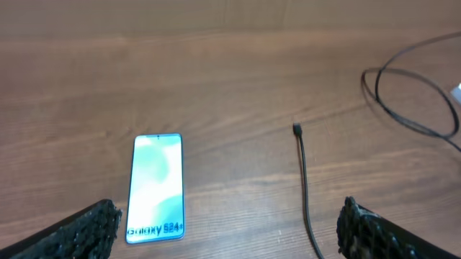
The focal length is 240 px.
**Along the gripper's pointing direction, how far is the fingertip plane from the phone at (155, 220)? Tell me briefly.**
Roughly 6.0 in ahead of the tips.

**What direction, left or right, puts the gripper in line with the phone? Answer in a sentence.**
The answer is left.

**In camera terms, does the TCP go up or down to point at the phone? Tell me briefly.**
Down, as the camera sees it.

